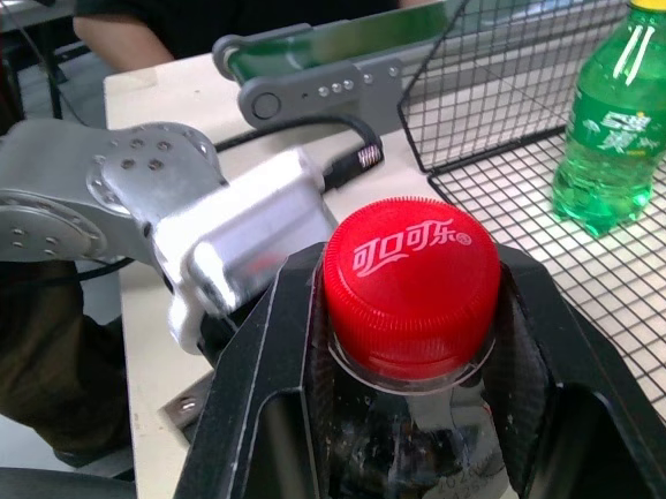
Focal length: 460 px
Question: The green bottle stays where it is. Does the red cap at (411, 282) need to be moved left or right to reach it? Format: JSON
Answer: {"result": "right"}

Question: Looking at the gripper camera image, is the red cap at (411, 282) wider than 0.6 in? Format: JSON
Answer: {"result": true}

Question: To put the green bottle at the red cap at (411, 282), which way in the frame must it move? Answer with up or down. Format: JSON
Answer: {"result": "down"}

Question: Thinking about the red cap at (411, 282), would the green bottle need to go farther away from the camera or closer to the camera to end up in the same spot? Format: JSON
Answer: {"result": "closer"}

